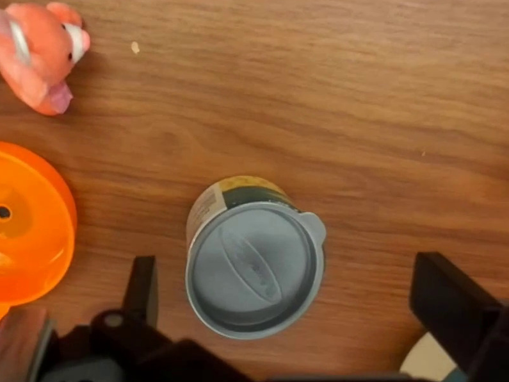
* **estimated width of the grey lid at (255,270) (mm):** 65
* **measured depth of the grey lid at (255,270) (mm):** 229
